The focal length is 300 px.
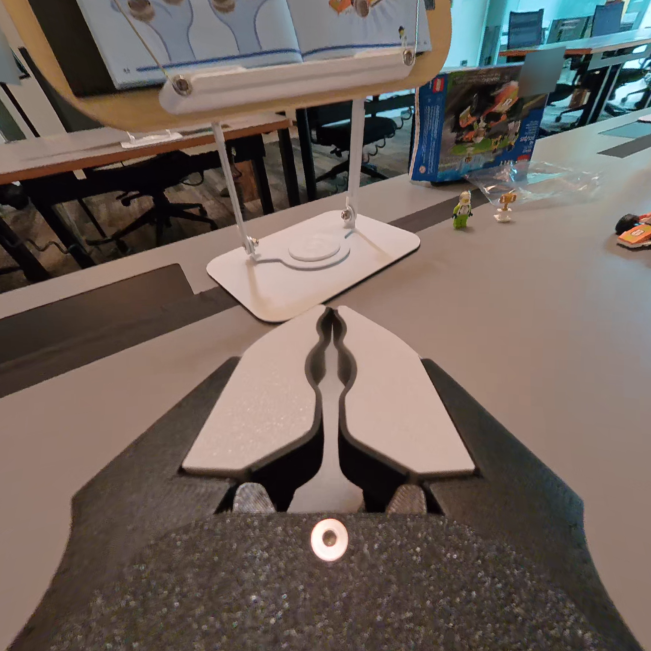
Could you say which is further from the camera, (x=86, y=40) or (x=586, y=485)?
(x=86, y=40)

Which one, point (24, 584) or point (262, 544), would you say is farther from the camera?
point (24, 584)

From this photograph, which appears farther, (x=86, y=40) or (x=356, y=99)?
(x=356, y=99)

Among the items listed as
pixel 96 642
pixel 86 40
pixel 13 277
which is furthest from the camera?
pixel 13 277

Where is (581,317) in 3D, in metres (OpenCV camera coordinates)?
(0.217, -0.006, 0.249)

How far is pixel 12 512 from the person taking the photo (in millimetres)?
180

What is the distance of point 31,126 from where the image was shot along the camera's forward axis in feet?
6.092

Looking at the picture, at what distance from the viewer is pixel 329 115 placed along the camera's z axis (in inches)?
60.97

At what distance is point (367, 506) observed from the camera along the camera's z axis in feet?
0.529

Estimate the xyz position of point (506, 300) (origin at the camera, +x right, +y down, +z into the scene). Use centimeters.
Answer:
(16.9, -2.3, 27.7)

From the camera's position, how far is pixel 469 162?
486 millimetres

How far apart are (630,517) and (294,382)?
189 millimetres

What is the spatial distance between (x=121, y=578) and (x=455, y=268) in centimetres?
34.1

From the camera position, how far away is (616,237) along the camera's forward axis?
337 millimetres

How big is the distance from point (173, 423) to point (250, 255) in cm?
32.6

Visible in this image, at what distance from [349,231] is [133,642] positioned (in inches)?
15.71

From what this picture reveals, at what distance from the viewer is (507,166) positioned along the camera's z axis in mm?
473

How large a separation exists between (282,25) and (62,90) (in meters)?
0.156

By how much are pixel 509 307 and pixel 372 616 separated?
28.4 centimetres

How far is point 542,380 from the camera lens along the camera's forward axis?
20.8 centimetres

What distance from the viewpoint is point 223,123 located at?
1435mm

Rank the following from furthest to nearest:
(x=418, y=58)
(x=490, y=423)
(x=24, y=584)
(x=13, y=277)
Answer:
(x=13, y=277), (x=418, y=58), (x=24, y=584), (x=490, y=423)

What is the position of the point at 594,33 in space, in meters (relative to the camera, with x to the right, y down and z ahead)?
(2.717, -2.937, 3.019)
